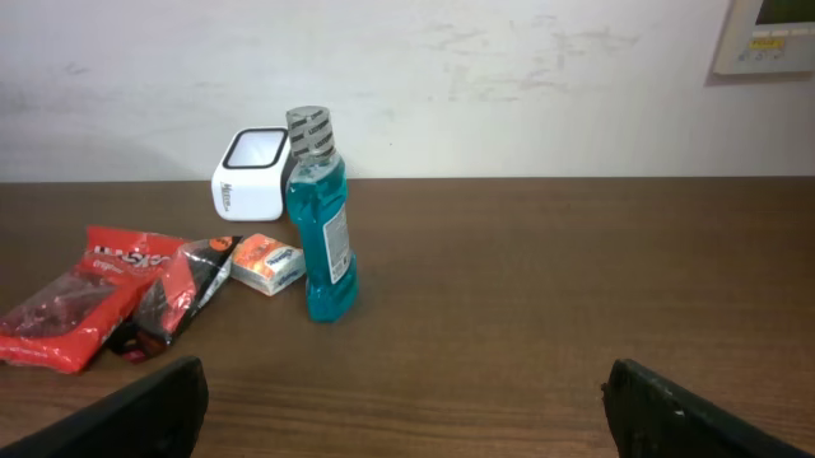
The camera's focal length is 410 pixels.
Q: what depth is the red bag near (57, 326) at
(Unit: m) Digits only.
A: 0.332
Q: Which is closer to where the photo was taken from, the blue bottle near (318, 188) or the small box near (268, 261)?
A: blue bottle
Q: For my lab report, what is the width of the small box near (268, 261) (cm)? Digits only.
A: 6.8
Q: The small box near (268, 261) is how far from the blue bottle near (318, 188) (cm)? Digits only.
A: 13.5
